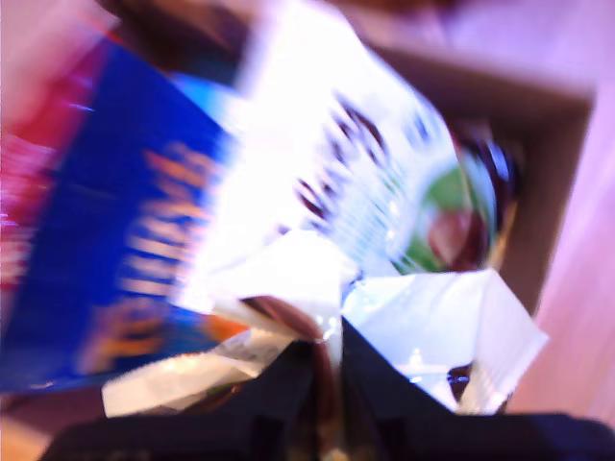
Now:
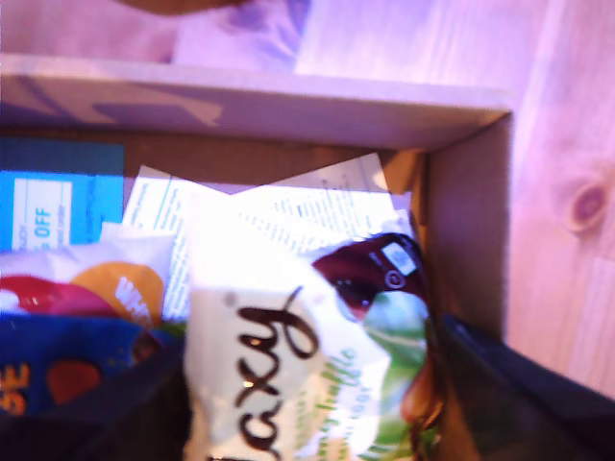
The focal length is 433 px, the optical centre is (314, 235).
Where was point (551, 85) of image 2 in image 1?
out of view
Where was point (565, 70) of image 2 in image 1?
out of view
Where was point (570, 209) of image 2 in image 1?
out of view
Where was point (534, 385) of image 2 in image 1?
on the gripper
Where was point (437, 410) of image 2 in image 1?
on the gripper
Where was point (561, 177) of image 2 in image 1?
out of view
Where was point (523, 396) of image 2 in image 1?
on the gripper
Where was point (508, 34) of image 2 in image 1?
out of view
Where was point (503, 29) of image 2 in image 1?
out of view
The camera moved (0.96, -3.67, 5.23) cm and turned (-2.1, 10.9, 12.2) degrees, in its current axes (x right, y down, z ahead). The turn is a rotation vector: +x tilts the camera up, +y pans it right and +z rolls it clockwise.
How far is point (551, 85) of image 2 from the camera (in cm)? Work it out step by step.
Same point in image 1: out of view, so can't triangulate
Depth: about 17.7 cm
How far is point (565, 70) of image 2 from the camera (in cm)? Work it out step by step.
Same point in image 1: out of view, so can't triangulate
Depth: about 17.7 cm
